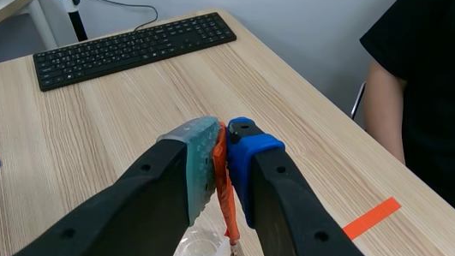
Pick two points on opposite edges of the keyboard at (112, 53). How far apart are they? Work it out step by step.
Physical span ≈ 41.8 cm
Opposite edges: (36, 73), (227, 25)
Span in the image = √((227 − 36)² + (73 − 25)²) = 197 px
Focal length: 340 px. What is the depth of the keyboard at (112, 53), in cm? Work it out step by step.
Distance = focal length × physical span ÷ span in the image = 340 × 41.8 ÷ 197 = 72.1 cm
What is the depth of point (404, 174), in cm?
53.4
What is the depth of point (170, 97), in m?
0.645
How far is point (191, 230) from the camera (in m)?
0.453
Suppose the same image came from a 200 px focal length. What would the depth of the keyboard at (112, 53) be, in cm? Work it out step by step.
Distance = focal length × physical span ÷ span in the image = 200 × 41.8 ÷ 197 = 42.4 cm
